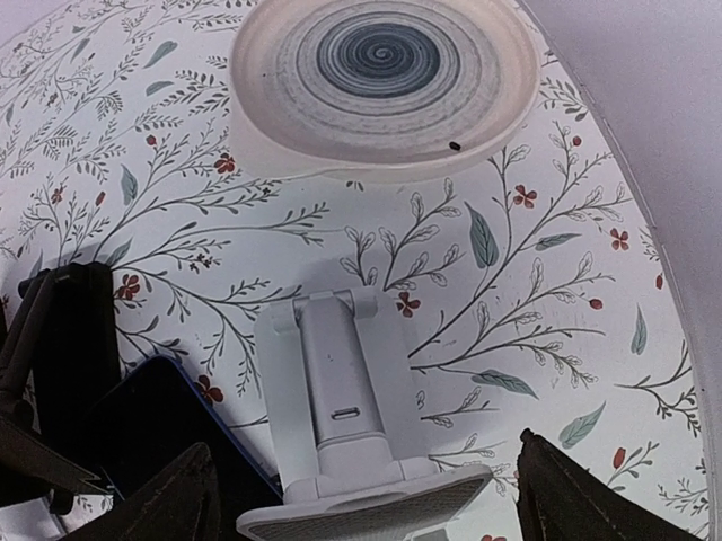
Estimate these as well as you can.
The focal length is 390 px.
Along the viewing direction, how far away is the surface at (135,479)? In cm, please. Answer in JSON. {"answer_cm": 14.7}
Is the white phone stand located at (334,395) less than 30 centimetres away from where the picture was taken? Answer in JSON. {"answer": true}
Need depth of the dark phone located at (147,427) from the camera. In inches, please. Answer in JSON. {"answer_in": 6.2}
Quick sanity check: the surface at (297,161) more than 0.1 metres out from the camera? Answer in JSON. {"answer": true}
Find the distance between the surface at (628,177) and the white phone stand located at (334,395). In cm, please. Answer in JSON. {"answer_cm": 27.4}
